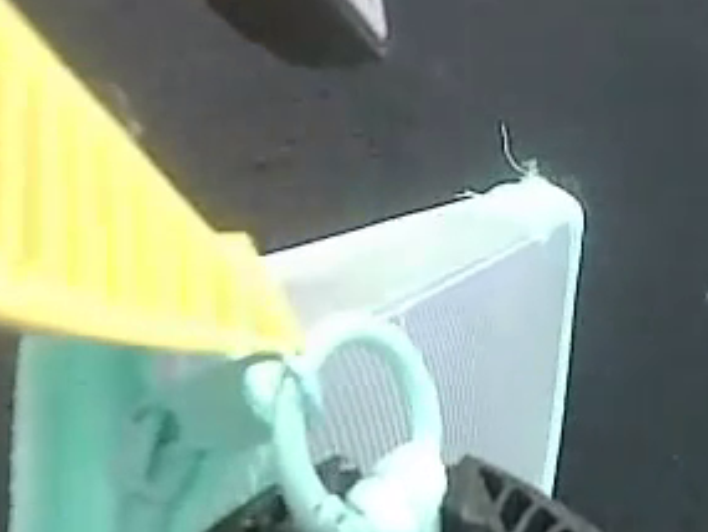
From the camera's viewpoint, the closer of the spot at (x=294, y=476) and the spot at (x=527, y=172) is the spot at (x=294, y=476).
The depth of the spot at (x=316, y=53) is 0.115 m.
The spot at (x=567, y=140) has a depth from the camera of 0.399 m.
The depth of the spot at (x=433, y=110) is 0.385 m.
